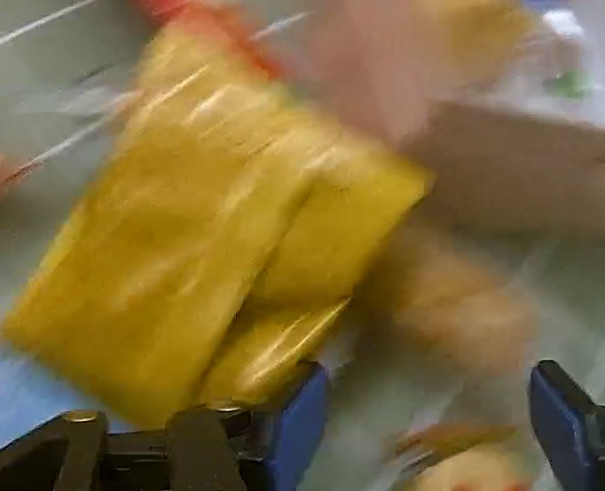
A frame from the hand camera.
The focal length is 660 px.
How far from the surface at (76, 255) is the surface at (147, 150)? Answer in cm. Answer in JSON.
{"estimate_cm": 3.2}
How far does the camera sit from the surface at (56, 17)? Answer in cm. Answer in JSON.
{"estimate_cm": 23.3}
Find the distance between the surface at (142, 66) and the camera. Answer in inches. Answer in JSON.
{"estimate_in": 9.4}
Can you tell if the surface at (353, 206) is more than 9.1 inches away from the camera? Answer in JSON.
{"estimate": false}
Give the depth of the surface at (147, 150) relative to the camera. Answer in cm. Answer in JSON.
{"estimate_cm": 16.7}
